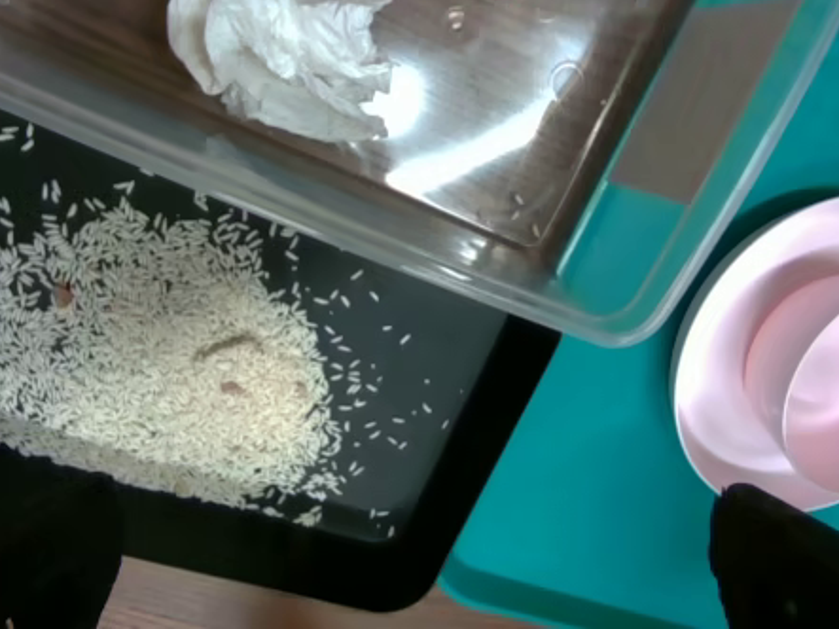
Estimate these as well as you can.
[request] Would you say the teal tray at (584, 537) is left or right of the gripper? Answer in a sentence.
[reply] Horizontally, the teal tray is offset from the gripper to the right.
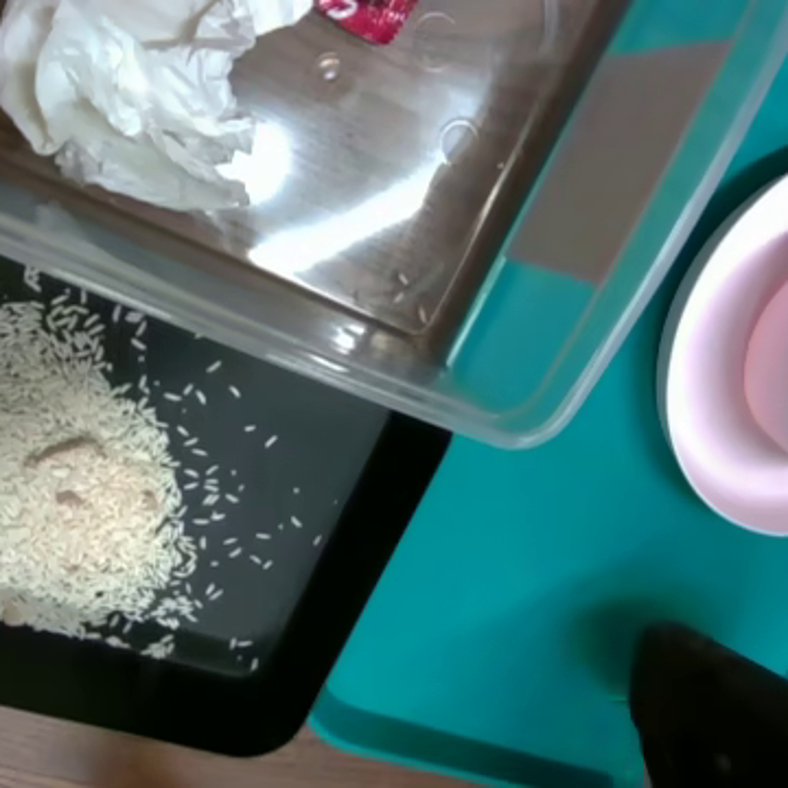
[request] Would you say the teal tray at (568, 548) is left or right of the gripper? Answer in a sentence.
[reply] Horizontally, the teal tray is offset from the gripper to the right.
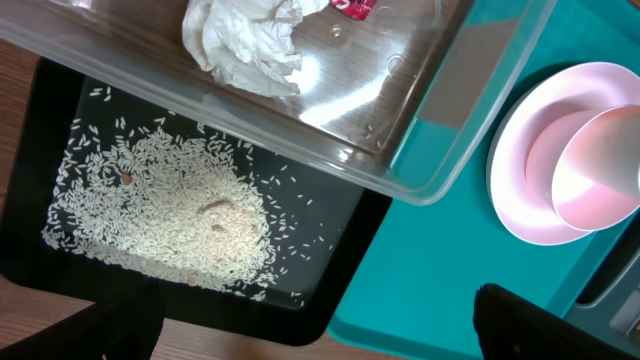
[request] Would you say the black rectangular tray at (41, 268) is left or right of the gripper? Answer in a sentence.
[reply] Horizontally, the black rectangular tray at (41, 268) is offset from the gripper to the left.
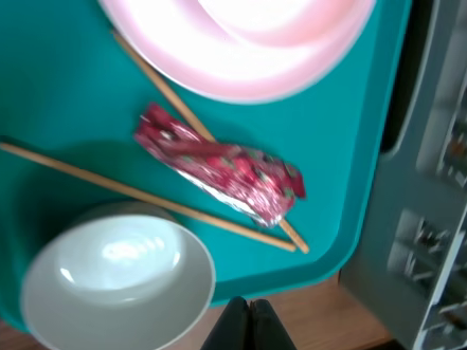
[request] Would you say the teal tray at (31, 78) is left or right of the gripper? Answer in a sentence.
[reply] Horizontally, the teal tray is offset from the gripper to the left.
